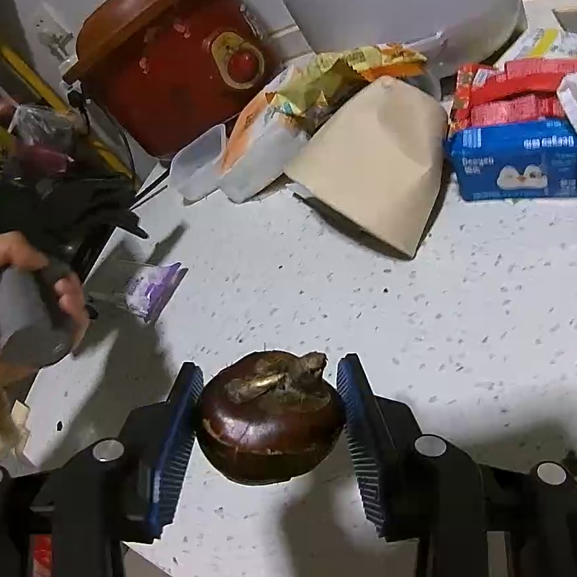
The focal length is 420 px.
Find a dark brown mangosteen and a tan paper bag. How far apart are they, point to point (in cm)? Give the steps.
Dark brown mangosteen: at (271, 419), depth ≈ 9.2 cm
Tan paper bag: at (375, 160), depth ≈ 22.3 cm
Offset across the image ≈ 11.3 cm
Depth offset = 22.3 - 9.2 = 13.1 cm
Total distance = sqrt(offset across the image^2 + depth offset^2) = sqrt(11.3^2 + 13.1^2) = 17.3 cm
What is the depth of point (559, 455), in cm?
13.0
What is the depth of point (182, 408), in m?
0.09
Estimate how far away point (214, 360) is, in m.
0.27
